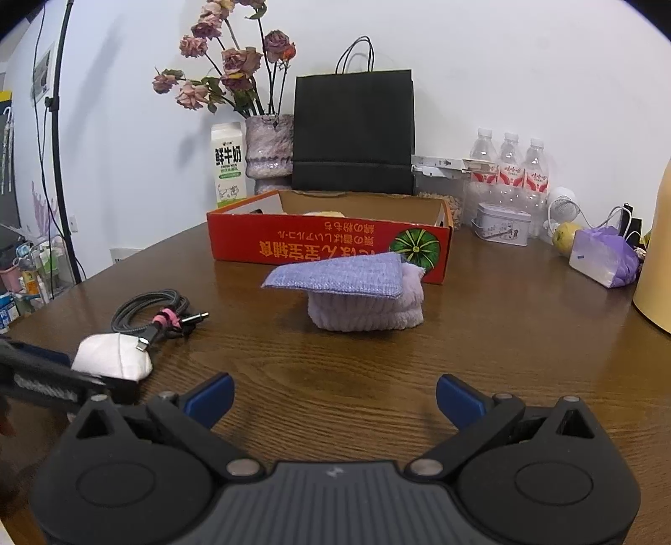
[request] Given 40cm, is the point at (318, 336) nearer the camera than that? Return a boolean.
[reply] true
[request] Relative to the point at (497, 344), how far back does the red box at (318, 245) sit (cm)? Reply in plain English.
[reply] The red box at (318, 245) is 13.1cm farther back.
[request] Straight-line distance, the purple cloth at (347, 275) to the red box at (318, 245) (cm)? Reply in plain English.
[reply] approx 16.5cm
[request] What's the length of the vector from the point at (497, 344) to the rolled towel at (369, 312) (cm)? Reply in plain English.
[reply] Roughly 12.1cm in a straight line.
[request] Which is the closer of the two, the rolled towel at (369, 312) or the point at (510, 241)? Reply in plain English.
[reply] The rolled towel at (369, 312), by the look of it.
[request] Please report the distance between the lens and the purple cloth at (347, 275). Use cm. Reply in plain English.
[reply] Its depth is about 22.8cm.
